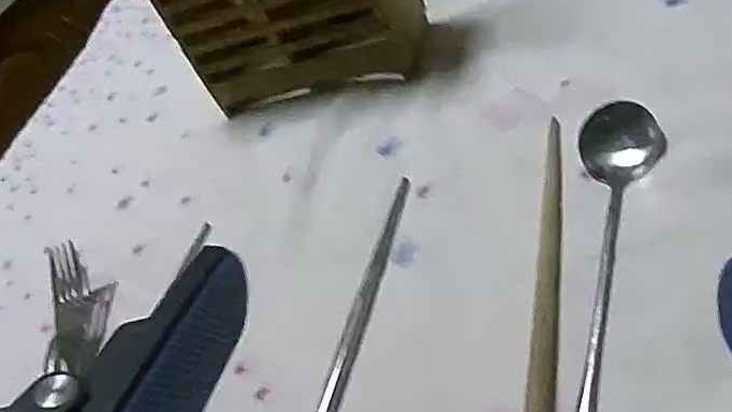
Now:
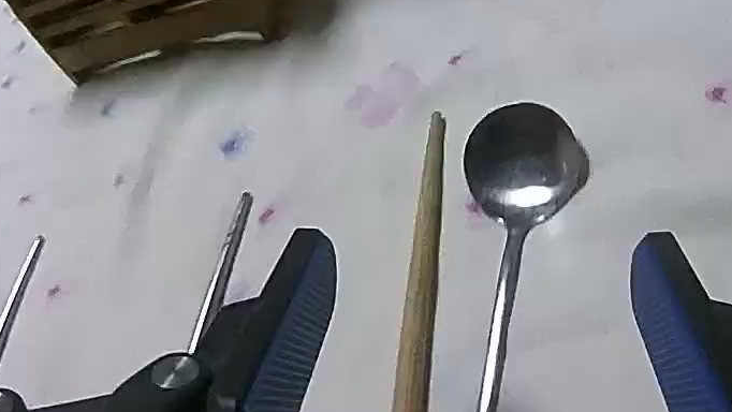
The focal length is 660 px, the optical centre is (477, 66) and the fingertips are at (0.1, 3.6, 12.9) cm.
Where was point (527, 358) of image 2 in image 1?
[630, 262]
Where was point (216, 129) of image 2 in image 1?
[371, 139]
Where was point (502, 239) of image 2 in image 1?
[607, 192]
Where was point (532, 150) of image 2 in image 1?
[627, 126]
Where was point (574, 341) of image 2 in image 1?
[664, 250]
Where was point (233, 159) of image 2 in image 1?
[389, 157]
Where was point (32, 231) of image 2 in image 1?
[197, 220]
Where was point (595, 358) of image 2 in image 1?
[680, 259]
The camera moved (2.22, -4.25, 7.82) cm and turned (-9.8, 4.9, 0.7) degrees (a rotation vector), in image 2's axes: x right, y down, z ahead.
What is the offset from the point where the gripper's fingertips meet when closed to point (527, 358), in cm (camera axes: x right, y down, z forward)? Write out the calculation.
Same point in image 1: (630, 262)
Lens distortion: large, but it mostly cancels out here
Without the rotation = (630, 262) rotated by (9.8, -4.9, -0.7) degrees = (569, 140)
Disparity in y = 140 - 358 = -218 px
Pixels from centre = 140 - 66 = 74 px
Depth = (focal length * move down - pixels from centre * move ahead) / disparity = (660 * (-4.25) - 74 * 7.82) / (-218) = (-2805 - 578.68) / (-218) = -3383.68 / (-218) = 15.5 cm
Right of the camera ~ 1.3 cm
Down from the camera ~ 7.4 cm
Offset = (right, down, depth) - fingertips = (1.3, 7.4, 15.5) - (0.1, 3.6, 12.9) = (1.2, 3.8, 2.6) cm
If I closed now, would that point be between the fingertips? no
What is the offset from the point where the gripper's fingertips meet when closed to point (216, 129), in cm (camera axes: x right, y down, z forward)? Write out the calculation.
Same point in image 1: (371, 139)
Lens distortion: large, but it mostly cancels out here
Without the rotation = (371, 139) rotated by (9.8, -4.9, -0.7) degrees = (313, 28)
Disparity in y = 28 - 129 = -101 px
Pixels from centre = 28 - 66 = -38 px
Depth = (focal length * move down - pixels from centre * move ahead) / disparity = (660 * (-4.25) - (-38) * 7.82) / (-101) = (-2805 - (-297.16)) / (-101) = -2507.84 / (-101) = 24.8 cm
Right of the camera ~ -10.4 cm
Down from the camera ~ 2.5 cm
Offset = (right, down, depth) - fingertips = (-10.4, 2.5, 24.8) - (0.1, 3.6, 12.9) = (-10.5, -1.1, 11.9) cm
If I closed now, would that point be between the fingertips? no
